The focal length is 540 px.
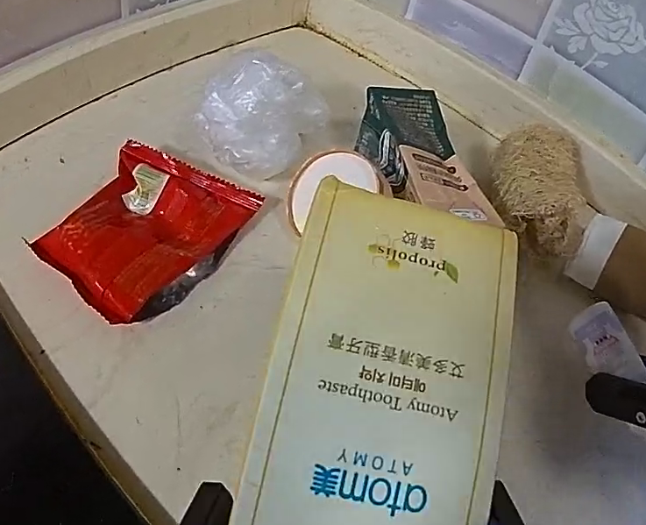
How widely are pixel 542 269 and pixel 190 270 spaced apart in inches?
7.46

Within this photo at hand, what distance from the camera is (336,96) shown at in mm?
363

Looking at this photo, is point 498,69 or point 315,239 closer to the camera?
point 315,239

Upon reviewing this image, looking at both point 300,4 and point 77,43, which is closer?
point 77,43

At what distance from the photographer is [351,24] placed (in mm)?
402

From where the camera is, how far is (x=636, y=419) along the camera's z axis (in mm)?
186

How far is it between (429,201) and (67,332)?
17.0cm

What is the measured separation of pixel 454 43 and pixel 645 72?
0.452 feet

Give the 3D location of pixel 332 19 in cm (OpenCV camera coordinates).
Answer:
(0.6, -19.9, 41.1)

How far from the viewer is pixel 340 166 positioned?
258 mm

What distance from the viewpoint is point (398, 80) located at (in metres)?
0.39

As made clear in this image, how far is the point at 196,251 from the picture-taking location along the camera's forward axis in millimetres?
250

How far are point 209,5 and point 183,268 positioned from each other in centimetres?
21.8

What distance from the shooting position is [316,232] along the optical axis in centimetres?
11.9

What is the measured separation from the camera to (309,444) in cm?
9.8

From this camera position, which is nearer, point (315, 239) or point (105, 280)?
point (315, 239)

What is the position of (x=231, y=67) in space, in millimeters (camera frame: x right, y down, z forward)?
(-47, -102, 265)

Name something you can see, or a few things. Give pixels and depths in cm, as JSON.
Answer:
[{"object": "toothpaste box", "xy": [371, 450], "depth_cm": 9.8}]
